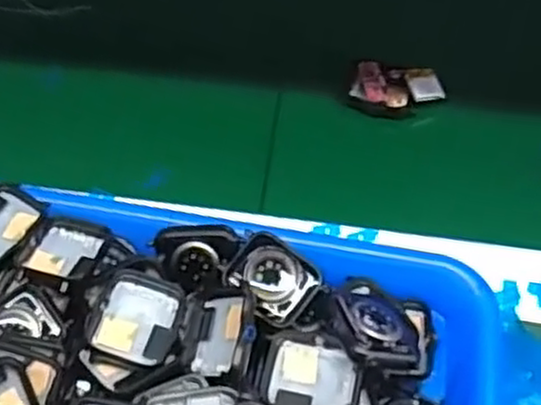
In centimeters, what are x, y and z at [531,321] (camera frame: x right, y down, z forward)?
(13.1, 6.0, 38.2)

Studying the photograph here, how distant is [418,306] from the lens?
0.368 m

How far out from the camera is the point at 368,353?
323mm

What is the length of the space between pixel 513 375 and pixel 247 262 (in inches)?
5.51

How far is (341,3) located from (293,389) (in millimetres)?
514

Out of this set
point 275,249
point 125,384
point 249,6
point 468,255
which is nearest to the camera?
point 125,384

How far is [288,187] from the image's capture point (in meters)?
0.462

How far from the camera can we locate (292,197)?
465mm

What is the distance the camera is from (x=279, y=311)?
0.347 m

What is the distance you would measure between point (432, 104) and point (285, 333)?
18.6 centimetres

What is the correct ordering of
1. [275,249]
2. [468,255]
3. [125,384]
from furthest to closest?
[468,255], [275,249], [125,384]

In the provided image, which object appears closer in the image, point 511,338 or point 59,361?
point 59,361

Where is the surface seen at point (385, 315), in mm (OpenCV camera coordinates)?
(53, 52, 345)

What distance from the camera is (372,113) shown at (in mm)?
454

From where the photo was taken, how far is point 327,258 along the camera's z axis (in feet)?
1.216

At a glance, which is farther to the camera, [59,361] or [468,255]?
[468,255]

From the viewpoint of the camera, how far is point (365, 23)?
2.480 ft

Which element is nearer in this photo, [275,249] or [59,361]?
[59,361]

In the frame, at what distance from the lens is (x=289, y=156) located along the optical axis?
1.495 feet

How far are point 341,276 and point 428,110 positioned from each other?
13.9cm

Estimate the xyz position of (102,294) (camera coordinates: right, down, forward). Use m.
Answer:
(-0.077, 0.042, 0.335)

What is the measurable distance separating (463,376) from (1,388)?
0.677ft

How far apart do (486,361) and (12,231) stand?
0.786 feet
